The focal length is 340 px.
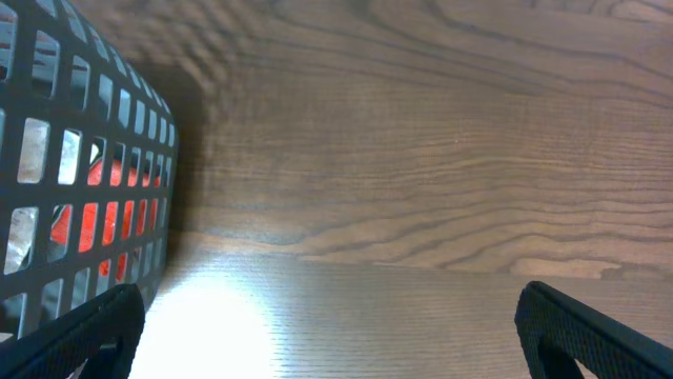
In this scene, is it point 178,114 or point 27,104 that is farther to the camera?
point 178,114

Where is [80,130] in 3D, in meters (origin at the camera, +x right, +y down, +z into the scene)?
(-0.121, -0.028, 0.162)

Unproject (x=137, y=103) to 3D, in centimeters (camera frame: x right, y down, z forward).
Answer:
(-13.1, -5.6, 22.6)

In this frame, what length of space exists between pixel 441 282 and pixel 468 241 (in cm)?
5.2

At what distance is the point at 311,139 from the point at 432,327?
23.3 centimetres

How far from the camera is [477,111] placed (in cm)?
36.2

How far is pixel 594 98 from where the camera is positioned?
36.8cm

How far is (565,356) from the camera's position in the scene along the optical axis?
8.1cm

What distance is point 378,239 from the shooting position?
1.162 feet

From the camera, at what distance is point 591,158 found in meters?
0.366

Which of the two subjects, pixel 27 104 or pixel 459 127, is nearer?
pixel 27 104

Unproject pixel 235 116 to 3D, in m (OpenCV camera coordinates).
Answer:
(-0.101, -0.074, 0.351)

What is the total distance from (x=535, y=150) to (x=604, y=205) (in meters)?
0.097

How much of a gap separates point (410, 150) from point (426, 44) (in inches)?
4.48

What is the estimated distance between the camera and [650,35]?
372 millimetres

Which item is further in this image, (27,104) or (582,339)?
(27,104)

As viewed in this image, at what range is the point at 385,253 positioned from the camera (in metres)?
0.354

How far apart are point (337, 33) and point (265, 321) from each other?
12.11 inches

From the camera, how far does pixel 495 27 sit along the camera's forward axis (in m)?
0.365

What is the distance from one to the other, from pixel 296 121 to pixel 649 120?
0.385 metres

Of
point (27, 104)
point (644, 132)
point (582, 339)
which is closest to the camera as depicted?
point (582, 339)

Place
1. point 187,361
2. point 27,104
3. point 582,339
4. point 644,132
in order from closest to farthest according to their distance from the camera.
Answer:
point 582,339 < point 27,104 < point 187,361 < point 644,132

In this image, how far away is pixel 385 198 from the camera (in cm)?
35.6
